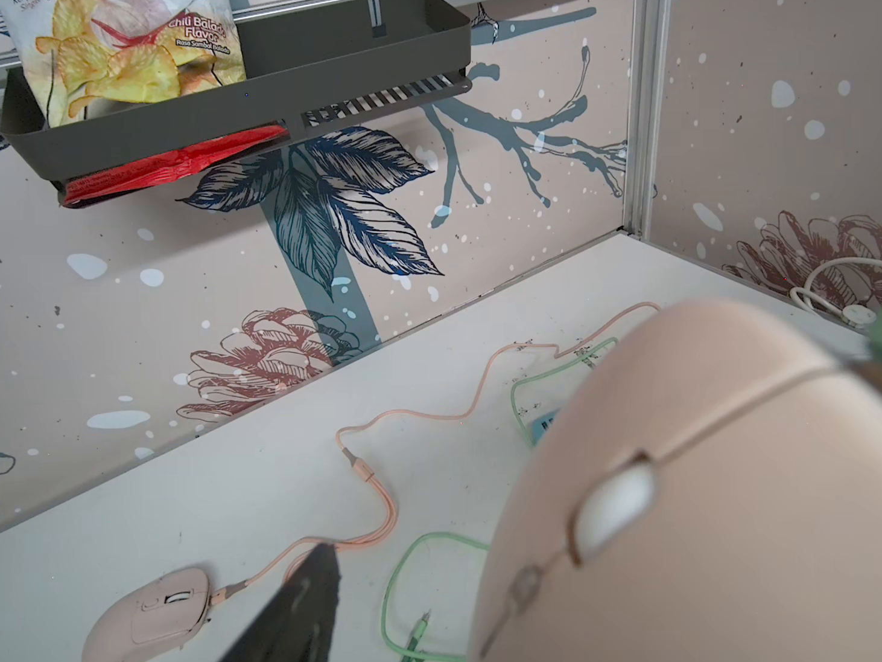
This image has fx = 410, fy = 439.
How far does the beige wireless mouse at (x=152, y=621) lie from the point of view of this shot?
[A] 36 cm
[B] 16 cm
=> [A]
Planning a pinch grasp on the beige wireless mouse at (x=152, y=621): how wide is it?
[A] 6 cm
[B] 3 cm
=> [A]
